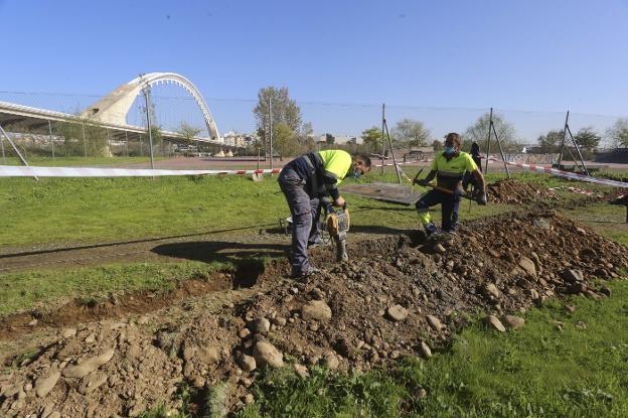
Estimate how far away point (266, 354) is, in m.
2.89
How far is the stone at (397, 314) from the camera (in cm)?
360.9
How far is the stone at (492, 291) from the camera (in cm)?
426.2
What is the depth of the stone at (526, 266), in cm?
494.1
